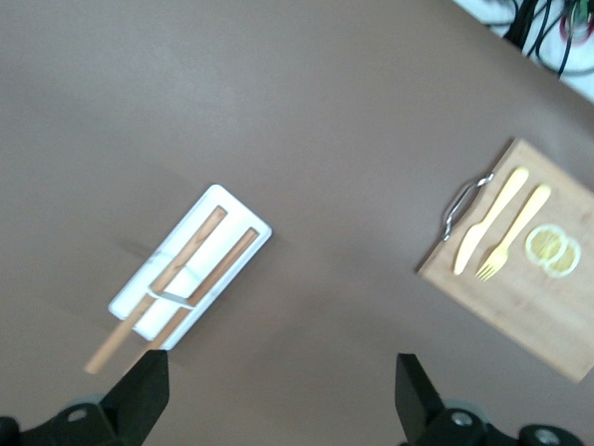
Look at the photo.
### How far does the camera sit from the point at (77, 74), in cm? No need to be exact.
The point at (77, 74) sits about 51 centimeters away.

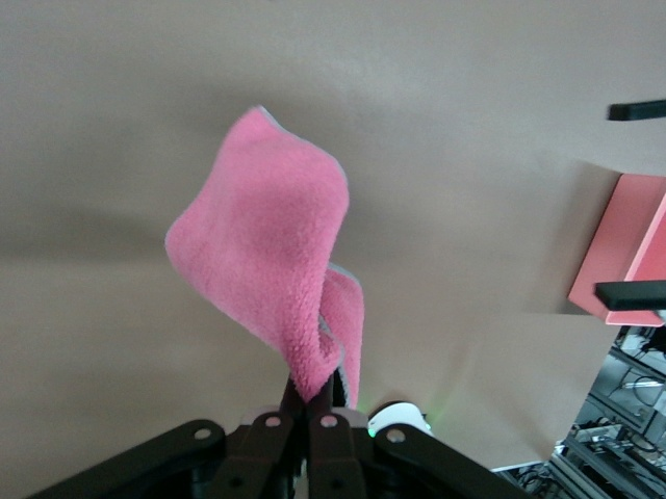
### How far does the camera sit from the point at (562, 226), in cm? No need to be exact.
The point at (562, 226) sits about 83 centimeters away.

